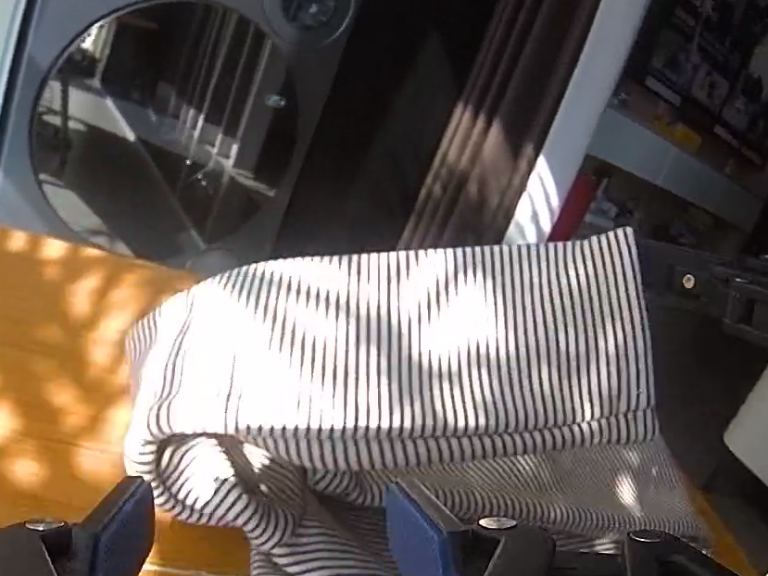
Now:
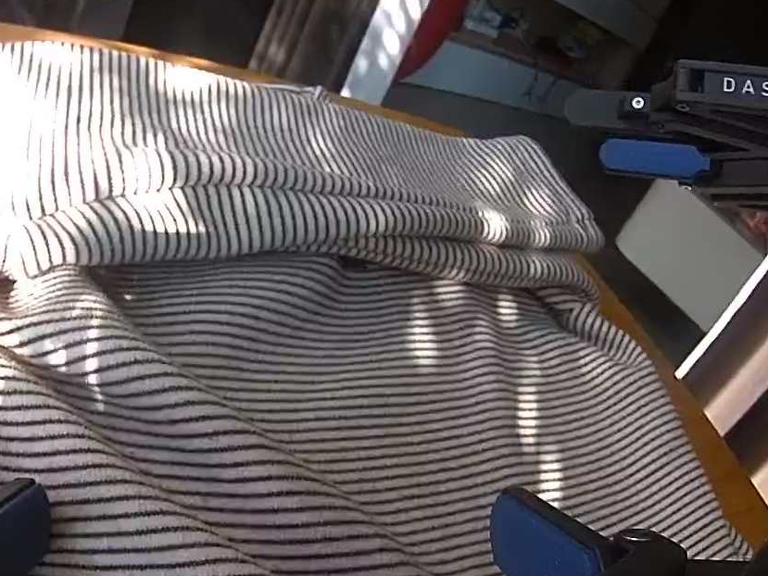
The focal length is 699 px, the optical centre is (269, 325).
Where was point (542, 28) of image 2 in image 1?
[655, 217]
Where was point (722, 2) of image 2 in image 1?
out of view
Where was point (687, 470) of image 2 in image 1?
out of view
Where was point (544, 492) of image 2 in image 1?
out of view
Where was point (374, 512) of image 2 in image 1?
out of view
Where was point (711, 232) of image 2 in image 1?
out of view
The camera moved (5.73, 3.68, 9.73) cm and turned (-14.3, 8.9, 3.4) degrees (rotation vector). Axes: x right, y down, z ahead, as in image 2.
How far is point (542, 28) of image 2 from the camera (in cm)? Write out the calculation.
Same point in image 1: (655, 217)
Lens distortion: too large to triangulate
Depth ≈ 289.6 cm
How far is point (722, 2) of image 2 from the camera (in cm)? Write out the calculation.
Same point in image 1: out of view, so can't triangulate
Depth ≈ 302.8 cm
